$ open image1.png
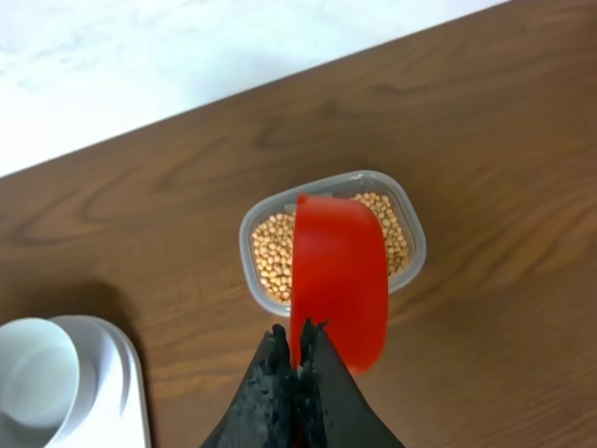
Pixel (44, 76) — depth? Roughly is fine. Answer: The camera is 43 cm from pixel (44, 76).
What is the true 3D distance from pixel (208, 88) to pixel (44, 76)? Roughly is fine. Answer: Around 19 cm.
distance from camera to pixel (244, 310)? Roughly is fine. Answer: Maybe 42 cm.
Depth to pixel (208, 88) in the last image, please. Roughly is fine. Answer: The camera is 53 cm from pixel (208, 88) in the last image.
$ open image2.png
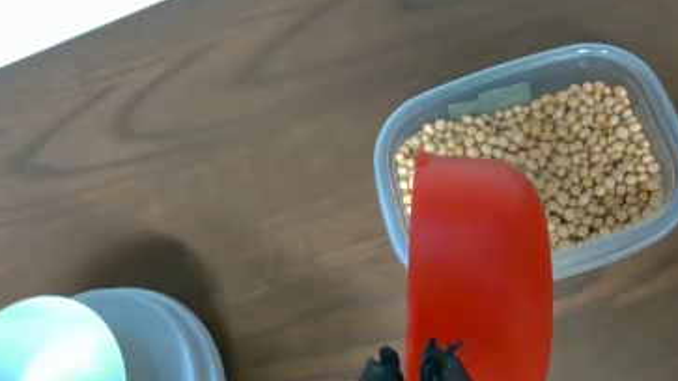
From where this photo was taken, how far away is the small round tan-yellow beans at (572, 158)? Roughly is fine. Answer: 33 cm.
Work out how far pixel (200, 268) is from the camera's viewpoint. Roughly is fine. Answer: 43 cm, roughly.
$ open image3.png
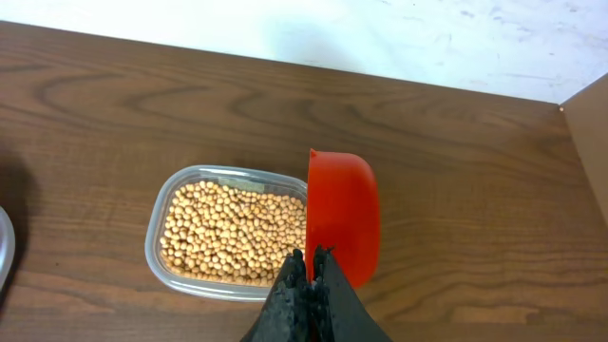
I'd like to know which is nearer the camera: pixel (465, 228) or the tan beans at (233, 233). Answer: The tan beans at (233, 233) is nearer.
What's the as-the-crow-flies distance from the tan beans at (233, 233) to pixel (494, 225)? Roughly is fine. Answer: Estimated: 35 cm.
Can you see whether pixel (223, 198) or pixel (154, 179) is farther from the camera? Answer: Pixel (154, 179).
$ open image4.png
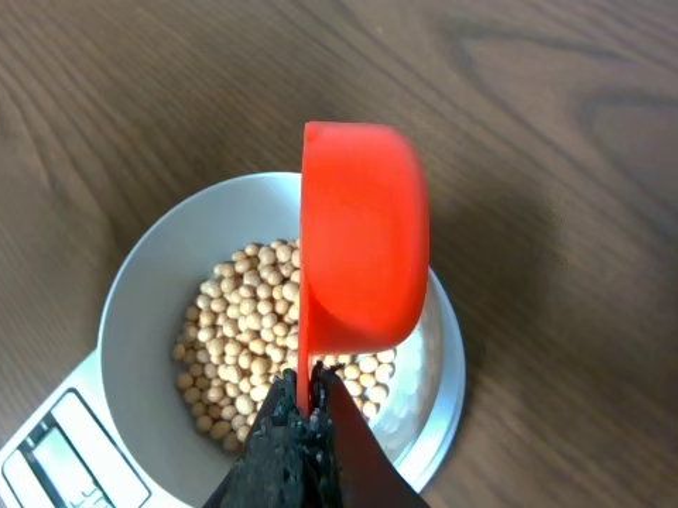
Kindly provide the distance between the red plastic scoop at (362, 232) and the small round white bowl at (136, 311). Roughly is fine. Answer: ~12 cm
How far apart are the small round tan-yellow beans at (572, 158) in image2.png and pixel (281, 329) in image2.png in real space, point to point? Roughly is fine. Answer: Around 21 cm, point to point.
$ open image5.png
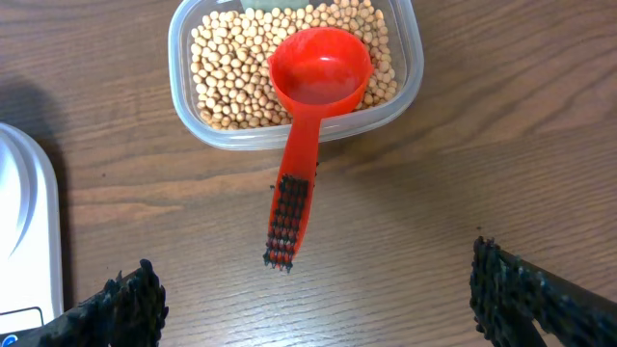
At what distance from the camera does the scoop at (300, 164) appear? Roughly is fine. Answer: Approximately 17 cm.
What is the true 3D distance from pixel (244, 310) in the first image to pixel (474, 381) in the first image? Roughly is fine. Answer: Straight line: 23 cm.
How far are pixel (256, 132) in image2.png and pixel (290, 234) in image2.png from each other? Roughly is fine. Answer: Roughly 9 cm in a straight line.
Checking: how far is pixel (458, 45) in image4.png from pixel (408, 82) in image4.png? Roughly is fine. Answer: They're about 4 cm apart.
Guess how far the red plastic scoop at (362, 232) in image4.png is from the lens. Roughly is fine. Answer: 10 cm, roughly.
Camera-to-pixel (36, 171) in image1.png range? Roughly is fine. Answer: About 53 cm.
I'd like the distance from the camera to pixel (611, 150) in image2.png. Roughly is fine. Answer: Looks like 32 cm.
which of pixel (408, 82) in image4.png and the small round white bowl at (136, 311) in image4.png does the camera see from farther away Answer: Pixel (408, 82) in image4.png is more distant.
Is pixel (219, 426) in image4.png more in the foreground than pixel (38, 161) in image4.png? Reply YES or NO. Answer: YES
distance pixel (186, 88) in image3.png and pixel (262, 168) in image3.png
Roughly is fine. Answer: I get 16 cm.
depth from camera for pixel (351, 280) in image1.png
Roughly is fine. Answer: That's 11 cm.
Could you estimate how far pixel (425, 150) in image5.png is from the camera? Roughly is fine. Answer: It's about 26 cm away.
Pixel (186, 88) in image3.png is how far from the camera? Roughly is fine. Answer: Roughly 42 cm from the viewpoint.
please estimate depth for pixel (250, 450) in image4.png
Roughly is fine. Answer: Maybe 7 cm.
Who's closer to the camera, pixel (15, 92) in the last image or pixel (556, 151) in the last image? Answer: Closer: pixel (556, 151) in the last image
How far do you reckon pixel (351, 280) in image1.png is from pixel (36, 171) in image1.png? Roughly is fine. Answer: About 56 cm apart.
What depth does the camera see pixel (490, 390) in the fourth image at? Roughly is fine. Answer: About 22 cm.
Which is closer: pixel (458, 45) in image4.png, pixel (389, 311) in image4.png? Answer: Pixel (389, 311) in image4.png, I think.
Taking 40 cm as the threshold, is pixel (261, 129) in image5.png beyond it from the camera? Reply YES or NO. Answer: NO
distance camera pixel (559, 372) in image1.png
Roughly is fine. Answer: That's 36 cm.
